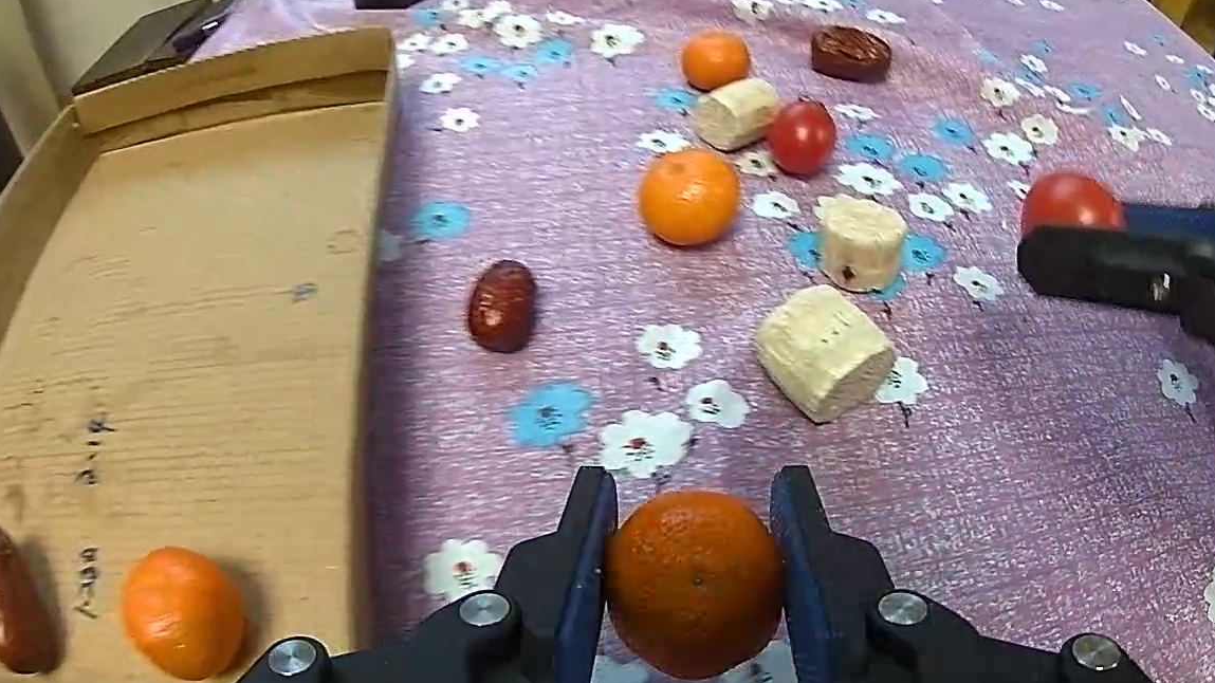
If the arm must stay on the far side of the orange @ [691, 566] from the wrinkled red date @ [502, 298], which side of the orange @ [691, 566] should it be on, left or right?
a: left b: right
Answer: b
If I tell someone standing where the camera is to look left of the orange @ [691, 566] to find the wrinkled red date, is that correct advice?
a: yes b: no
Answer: a
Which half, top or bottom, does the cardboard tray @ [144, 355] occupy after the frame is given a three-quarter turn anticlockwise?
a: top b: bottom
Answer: a
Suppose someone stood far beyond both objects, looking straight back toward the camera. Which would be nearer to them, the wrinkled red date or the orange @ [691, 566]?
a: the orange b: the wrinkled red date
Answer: b
